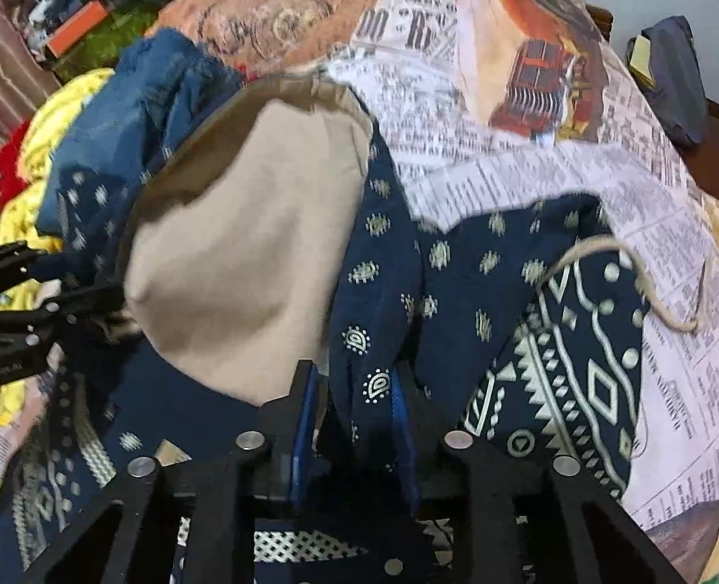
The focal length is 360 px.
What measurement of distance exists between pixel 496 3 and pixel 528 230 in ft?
1.32

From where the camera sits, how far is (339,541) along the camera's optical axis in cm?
12.4

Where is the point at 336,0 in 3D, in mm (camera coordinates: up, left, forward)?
(441, 30, 410)

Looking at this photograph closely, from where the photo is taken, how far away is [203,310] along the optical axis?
15.5 cm

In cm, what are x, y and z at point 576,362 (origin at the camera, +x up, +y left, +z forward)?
(-3.1, -9.5, 13.3)

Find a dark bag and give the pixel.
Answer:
(672, 76)

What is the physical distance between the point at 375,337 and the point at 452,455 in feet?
0.20

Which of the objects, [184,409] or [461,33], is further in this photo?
[461,33]

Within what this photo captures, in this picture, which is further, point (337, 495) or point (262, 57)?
point (262, 57)

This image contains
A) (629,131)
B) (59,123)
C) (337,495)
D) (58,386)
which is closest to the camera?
(337,495)

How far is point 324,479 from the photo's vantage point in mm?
136

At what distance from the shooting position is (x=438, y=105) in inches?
9.74

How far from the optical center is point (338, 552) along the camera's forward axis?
12.1 centimetres

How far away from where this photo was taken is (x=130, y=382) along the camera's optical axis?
0.17 meters

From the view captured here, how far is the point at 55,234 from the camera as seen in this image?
288 mm

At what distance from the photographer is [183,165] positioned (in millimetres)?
199

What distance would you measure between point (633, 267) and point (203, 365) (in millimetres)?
223

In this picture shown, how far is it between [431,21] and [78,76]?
5.337 ft
